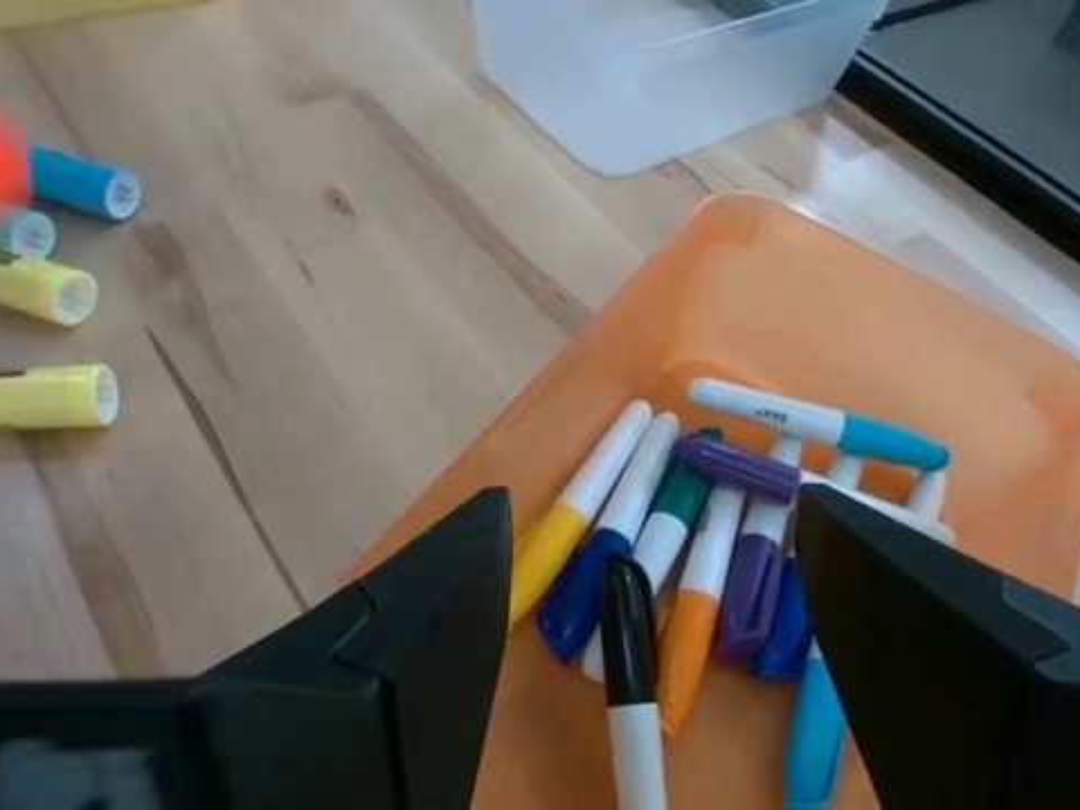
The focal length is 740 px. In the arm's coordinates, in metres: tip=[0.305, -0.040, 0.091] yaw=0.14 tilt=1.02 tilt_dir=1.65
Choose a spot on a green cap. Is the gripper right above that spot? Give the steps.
Green cap: at (685, 487)
Going straight down, the gripper lands at: (611, 703)
Error right in the picture ≈ 0.023 m
Error up in the picture ≈ 0.065 m
Picture right, in the arm's axes = (cos(yaw), sin(yaw)) = (cos(0.14), sin(0.14)) = (0.990, 0.140)
Picture up, in the arm's axes = (-sin(yaw), cos(yaw)) = (-0.140, 0.990)
Move = error right · picture right + error up · picture up = 0.023 · (0.990, 0.140) + 0.065 · (-0.140, 0.990) = (0.014, 0.068) m
Goal = tip + move = (0.305, -0.040) + (0.014, 0.068) = (0.319, 0.028) m
Distance to move = √(0.014² + 0.068²) = 0.069 m
Lined up (within 0.02 m)? 0.069 ≥ 0.02, so no
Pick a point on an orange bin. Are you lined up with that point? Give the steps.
Orange bin: at (770, 307)
Going straight down, the gripper lands at: (611, 703)
Error right in the picture ≈ 0.054 m
Error up in the picture ≈ 0.129 m
Picture right, in the arm's axes = (cos(yaw), sin(yaw)) = (cos(0.14), sin(0.14)) = (0.990, 0.140)
Picture up, in the arm's axes = (-sin(yaw), cos(yaw)) = (-0.140, 0.990)
Move = error right · picture right + error up · picture up = 0.054 · (0.990, 0.140) + 0.129 · (-0.140, 0.990) = (0.035, 0.135) m
Goal = tip + move = (0.305, -0.040) + (0.035, 0.135) = (0.340, 0.095) m
Distance to move = √(0.035² + 0.135²) = 0.139 m
Lined up (within 0.02 m)? 0.139 ≥ 0.02, so no
